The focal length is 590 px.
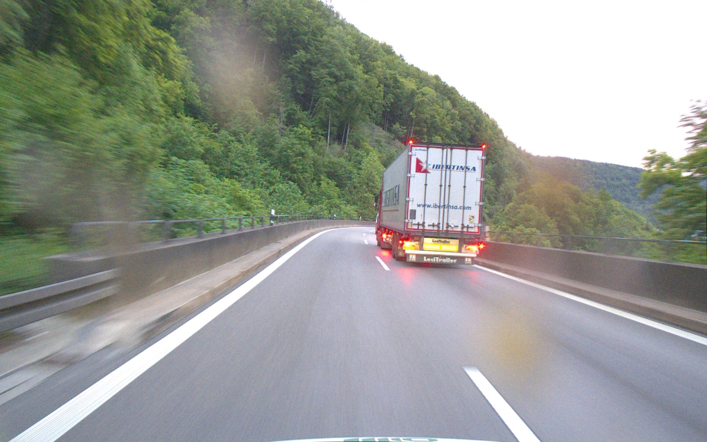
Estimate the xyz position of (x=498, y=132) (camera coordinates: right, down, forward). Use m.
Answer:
(4.33, -2.51, 18.55)

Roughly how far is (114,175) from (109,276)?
369 inches

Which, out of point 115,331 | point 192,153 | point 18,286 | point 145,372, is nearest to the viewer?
point 145,372

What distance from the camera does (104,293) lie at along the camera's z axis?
7229 mm

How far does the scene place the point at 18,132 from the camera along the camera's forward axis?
478 inches

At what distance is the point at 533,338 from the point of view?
8.00 meters

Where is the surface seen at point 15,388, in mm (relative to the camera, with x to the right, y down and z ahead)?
(-3009, 1424, 5200)

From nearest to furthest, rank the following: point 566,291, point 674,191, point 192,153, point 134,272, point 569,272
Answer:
point 134,272, point 566,291, point 569,272, point 674,191, point 192,153

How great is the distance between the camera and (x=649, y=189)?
1291 inches

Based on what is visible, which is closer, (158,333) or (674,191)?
(158,333)

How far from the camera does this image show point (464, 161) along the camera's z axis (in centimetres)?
1871

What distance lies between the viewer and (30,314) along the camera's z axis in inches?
222

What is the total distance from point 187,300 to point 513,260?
14.0 m

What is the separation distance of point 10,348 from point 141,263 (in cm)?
266

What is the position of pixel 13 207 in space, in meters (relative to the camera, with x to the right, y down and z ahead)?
(-7.24, -0.19, 12.44)

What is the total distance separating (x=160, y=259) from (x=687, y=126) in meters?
26.6

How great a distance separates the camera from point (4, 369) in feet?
18.3

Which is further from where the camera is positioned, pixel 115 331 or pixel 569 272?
pixel 569 272

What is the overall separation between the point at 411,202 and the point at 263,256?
191 inches

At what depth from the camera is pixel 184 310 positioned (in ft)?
28.2

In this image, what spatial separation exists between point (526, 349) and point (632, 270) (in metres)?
6.19

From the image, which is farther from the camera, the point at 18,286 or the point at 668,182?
the point at 668,182

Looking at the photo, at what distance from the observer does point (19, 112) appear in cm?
1254
